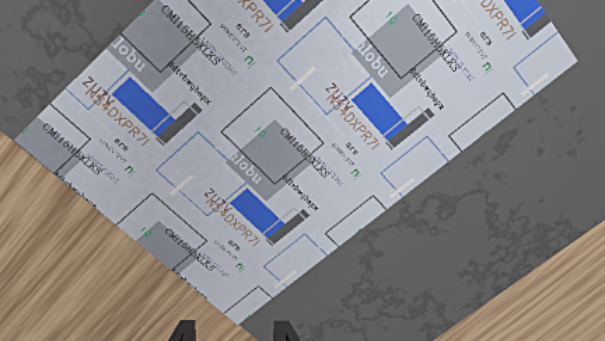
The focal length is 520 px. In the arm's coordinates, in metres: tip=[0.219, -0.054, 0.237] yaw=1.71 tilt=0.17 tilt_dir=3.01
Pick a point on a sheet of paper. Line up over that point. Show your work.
Sheet of paper: pixel (300, 80)
Where the gripper would land: (220, 79)
Gap right in the picture ≈ 0.049 m
Gap up in the picture ≈ -0.001 m
Picture right, in the arm's axes = (cos(yaw), sin(yaw)) = (cos(1.71), sin(1.71)) = (-0.139, 0.990)
Picture up, in the arm's axes = (-sin(yaw), cos(yaw)) = (-0.990, -0.139)
Move = gap right × picture right + gap up × picture up = 0.049 × (-0.139, 0.990) + (-0.001) × (-0.990, -0.139) = (-0.006, 0.049) m
New position = tip + move = (0.219, -0.054) + (-0.006, 0.049) = (0.213, -0.005) m
Distance to move = √((-0.006)² + 0.049²) = 0.049 m
Already lined up (within 0.02 m)? 0.049 ≥ 0.02, so no
